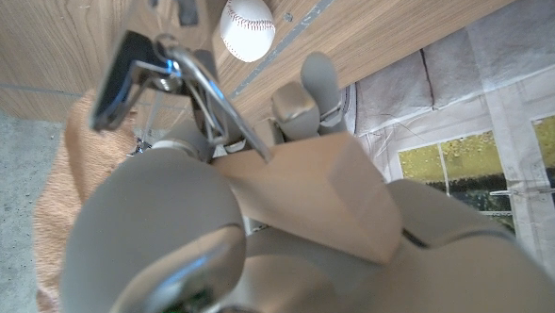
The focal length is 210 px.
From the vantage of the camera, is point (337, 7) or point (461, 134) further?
point (461, 134)

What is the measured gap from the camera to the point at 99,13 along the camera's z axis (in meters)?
0.28

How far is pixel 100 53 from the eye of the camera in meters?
0.35

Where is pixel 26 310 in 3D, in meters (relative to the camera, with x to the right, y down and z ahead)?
(-0.641, 0.362, 0.511)

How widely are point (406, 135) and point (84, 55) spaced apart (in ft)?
2.08

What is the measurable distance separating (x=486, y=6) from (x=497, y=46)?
0.06 metres

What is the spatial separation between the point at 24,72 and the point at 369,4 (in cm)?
60.6

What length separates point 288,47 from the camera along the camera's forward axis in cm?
39.3

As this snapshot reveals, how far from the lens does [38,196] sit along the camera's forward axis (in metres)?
0.56

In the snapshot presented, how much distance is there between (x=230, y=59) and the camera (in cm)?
41.1

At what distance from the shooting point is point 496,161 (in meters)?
0.36

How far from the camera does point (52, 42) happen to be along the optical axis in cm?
31.8

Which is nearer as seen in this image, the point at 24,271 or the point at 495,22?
the point at 495,22

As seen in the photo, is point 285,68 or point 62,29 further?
point 285,68

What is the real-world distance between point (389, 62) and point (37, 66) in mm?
691

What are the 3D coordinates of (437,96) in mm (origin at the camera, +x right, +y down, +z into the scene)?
(315, -108, 425)

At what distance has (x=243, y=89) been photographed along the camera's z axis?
0.53 m

